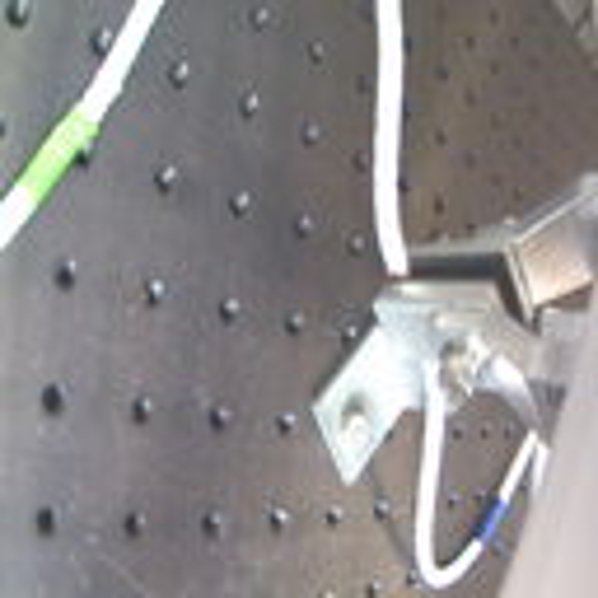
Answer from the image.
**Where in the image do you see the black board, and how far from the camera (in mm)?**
column 165, row 352, 127 mm

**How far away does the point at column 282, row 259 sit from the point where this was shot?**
The depth is 150 mm.

